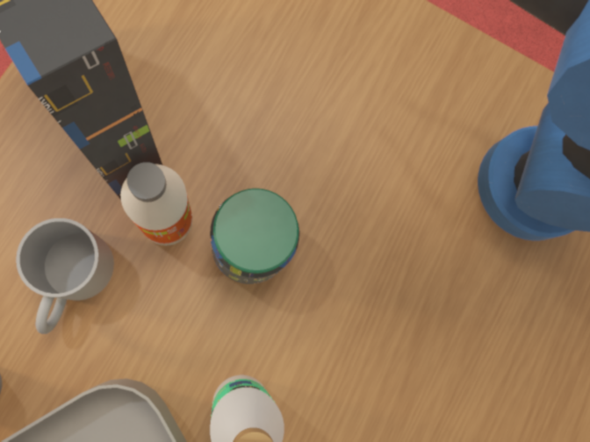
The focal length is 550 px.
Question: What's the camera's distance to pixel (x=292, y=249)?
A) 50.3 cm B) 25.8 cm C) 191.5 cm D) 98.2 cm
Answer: A)

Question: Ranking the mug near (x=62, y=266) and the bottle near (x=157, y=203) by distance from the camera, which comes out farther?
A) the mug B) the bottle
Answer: A)

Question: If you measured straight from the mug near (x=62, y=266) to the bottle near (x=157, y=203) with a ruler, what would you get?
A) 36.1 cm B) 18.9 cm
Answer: B)

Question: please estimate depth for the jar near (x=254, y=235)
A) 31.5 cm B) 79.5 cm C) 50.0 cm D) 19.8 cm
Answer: C)

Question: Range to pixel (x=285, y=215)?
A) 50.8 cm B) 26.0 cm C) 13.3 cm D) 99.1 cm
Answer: A)

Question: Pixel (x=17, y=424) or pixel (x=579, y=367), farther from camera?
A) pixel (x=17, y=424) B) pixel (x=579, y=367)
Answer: B)

